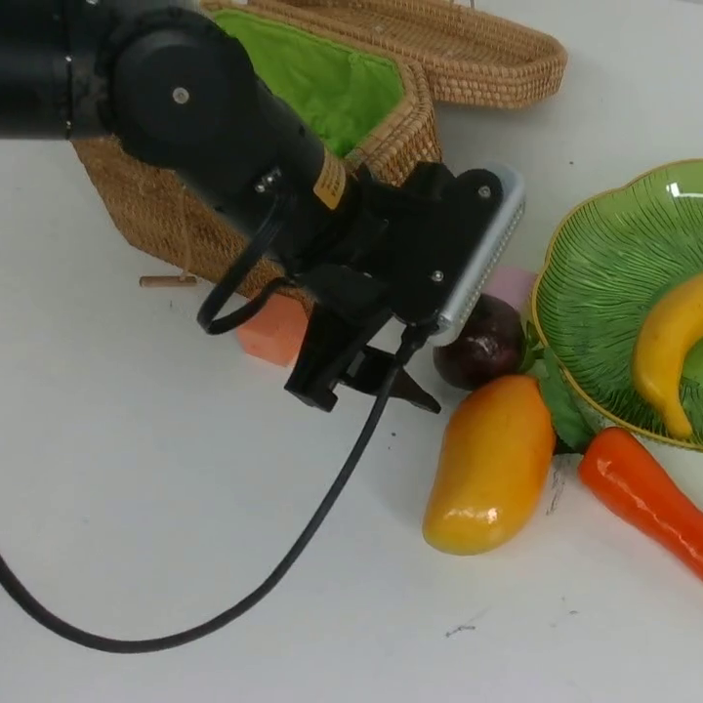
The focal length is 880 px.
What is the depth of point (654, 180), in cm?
61.4
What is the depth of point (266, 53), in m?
0.689
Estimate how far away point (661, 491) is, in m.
0.496
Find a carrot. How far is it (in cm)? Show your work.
Location: (625, 476)
Edges: (644, 533), (683, 495)
Span in pixels = sqrt((683 - 644)^2 + (533 - 495)^2) = 54 px
Real span: about 3.1 cm
Distance = focal length * real span / span in pixels = 880 * 3.1 / 54 = 50.5 cm
